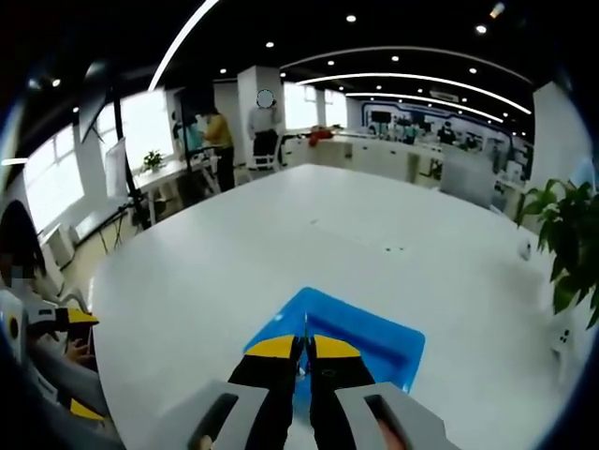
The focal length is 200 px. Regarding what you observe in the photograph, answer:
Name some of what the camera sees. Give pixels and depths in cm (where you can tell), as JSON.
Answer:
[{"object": "tweezers", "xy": [306, 328]}, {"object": "plant", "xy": [562, 235]}, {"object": "container", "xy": [360, 340], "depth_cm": 22.5}]

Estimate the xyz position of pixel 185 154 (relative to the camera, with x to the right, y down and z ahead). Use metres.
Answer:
(-1.005, -0.725, 1.385)

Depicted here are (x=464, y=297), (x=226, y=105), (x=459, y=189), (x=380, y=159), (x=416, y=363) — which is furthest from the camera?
(x=226, y=105)

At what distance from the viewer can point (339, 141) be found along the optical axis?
2580 mm

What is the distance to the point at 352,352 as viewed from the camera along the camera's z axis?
3.14 inches

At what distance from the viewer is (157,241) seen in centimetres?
47.5

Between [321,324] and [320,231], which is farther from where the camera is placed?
[320,231]

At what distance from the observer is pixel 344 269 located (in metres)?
0.354

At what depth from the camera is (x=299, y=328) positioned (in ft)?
0.825

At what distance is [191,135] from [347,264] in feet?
5.629

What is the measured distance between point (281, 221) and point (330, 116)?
5.999 m

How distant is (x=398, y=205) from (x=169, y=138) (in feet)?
14.973

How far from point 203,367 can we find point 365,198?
2.092 feet

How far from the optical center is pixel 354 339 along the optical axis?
0.228 metres

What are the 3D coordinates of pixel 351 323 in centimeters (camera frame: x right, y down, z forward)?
(6.2, 10.8, 22.9)

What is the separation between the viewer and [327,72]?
11.570ft

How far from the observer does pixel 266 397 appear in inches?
1.84

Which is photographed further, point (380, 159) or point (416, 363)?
point (380, 159)
